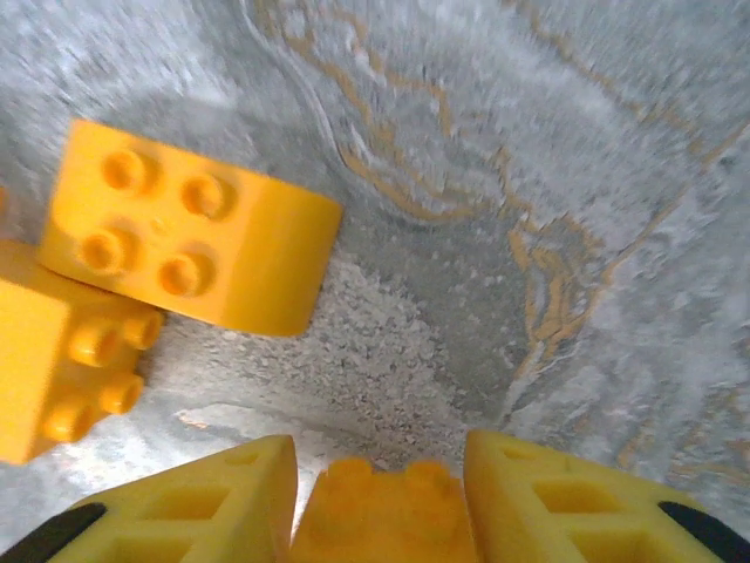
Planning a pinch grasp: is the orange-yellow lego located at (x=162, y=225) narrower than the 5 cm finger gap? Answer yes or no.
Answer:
yes
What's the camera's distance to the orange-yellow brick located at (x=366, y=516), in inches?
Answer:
3.4
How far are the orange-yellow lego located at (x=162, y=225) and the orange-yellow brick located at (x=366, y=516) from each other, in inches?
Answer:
2.7
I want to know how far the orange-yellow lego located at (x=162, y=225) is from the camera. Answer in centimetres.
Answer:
9.1
